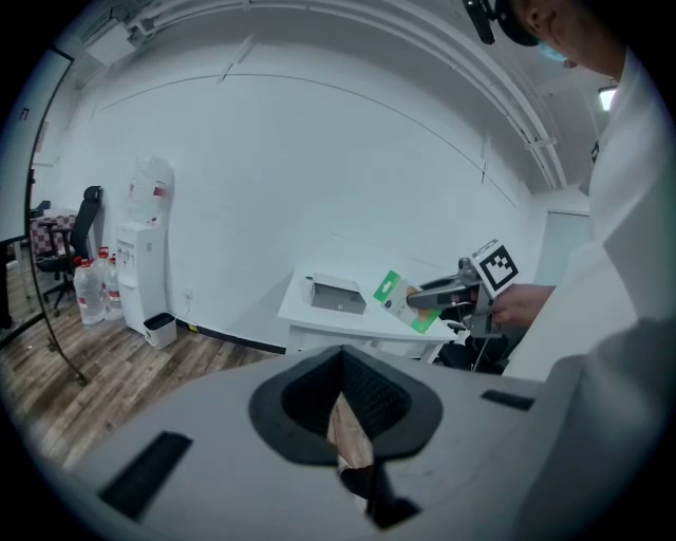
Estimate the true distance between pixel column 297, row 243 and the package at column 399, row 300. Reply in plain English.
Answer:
Best guess: 85.6 cm.
